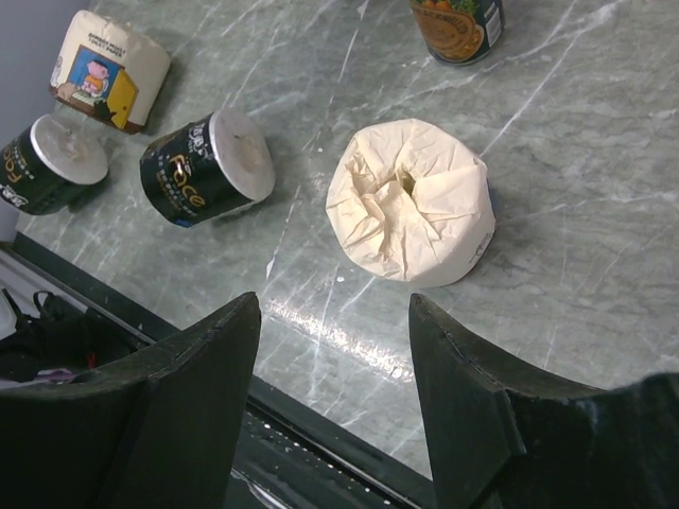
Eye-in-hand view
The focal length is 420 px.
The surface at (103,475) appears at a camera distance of 6 cm.
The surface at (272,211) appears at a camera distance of 47 cm.
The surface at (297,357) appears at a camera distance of 43 cm.
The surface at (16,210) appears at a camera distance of 70 cm.
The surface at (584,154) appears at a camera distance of 35 cm.
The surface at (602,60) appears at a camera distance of 35 cm.
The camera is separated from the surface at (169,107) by 56 cm.
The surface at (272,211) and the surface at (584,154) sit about 31 cm from each other.
